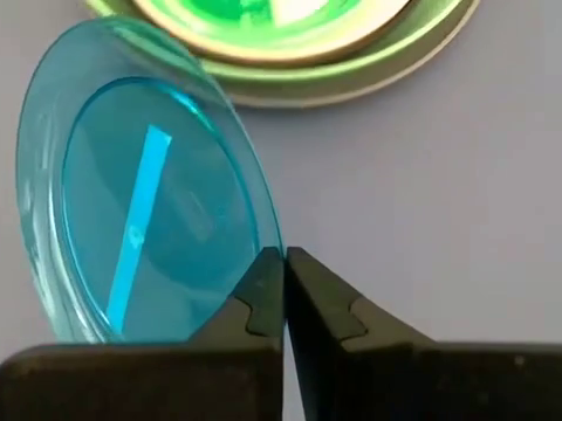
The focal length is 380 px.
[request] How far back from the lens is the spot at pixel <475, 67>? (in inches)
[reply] 9.6 in
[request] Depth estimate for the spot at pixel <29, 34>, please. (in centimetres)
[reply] 22.2 cm
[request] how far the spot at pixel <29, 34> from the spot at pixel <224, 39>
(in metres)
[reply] 0.129 m
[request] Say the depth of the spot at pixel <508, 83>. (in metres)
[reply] 0.244 m
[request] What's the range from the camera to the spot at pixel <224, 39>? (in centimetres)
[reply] 20.5 cm
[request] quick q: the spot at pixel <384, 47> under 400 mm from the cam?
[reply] yes
